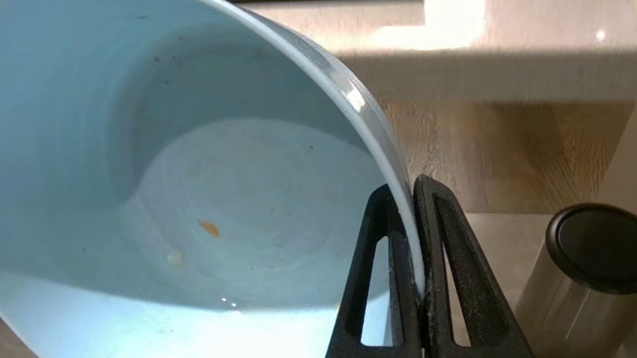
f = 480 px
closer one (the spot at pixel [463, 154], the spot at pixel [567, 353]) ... The spot at pixel [567, 353]
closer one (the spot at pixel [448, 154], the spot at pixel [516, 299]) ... The spot at pixel [516, 299]
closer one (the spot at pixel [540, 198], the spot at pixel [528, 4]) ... The spot at pixel [528, 4]
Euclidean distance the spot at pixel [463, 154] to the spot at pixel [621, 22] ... 120.2 centimeters
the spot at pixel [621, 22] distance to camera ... 31.1 centimeters
